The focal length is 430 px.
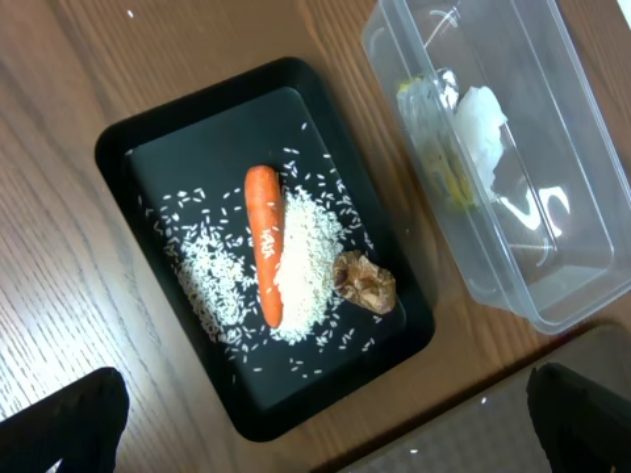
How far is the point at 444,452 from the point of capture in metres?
0.40

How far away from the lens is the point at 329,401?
0.37 m

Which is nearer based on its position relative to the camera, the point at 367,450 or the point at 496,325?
the point at 367,450

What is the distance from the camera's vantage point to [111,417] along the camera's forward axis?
0.297 ft

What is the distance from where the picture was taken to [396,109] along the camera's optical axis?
400mm

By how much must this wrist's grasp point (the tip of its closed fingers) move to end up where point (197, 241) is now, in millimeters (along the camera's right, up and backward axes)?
(-102, 30, -271)

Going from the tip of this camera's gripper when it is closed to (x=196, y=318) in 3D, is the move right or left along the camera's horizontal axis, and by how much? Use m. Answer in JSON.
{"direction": "left", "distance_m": 0.102}

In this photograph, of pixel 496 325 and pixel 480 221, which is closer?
pixel 480 221

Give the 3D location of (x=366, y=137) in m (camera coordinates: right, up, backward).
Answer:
(0.048, 0.094, -0.406)

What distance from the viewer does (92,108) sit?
0.36 m

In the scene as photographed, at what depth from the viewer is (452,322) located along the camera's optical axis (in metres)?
0.41

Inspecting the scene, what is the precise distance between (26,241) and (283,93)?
0.799 feet

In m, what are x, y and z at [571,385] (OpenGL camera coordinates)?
(0.049, -0.029, -0.079)

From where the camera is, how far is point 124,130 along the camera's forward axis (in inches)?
13.38

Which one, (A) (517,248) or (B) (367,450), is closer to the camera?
(B) (367,450)

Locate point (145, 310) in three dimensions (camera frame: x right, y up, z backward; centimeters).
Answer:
(-14.1, -6.2, -35.8)

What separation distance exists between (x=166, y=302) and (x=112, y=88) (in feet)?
0.60

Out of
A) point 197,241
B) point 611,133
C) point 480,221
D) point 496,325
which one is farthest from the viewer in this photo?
point 611,133

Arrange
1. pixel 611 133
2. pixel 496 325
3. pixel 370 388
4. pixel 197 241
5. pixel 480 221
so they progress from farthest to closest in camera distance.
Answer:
pixel 611 133
pixel 496 325
pixel 370 388
pixel 197 241
pixel 480 221

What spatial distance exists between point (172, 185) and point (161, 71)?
0.325ft

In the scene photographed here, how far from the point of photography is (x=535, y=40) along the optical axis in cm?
36.4

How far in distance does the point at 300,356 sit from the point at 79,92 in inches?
11.40

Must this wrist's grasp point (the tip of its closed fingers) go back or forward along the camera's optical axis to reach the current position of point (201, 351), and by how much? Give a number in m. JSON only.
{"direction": "forward", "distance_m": 0.263}

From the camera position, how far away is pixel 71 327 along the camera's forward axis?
347 millimetres

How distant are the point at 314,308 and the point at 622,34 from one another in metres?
0.47

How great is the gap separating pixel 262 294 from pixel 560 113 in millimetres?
309

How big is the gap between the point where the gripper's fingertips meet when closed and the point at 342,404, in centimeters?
31.7
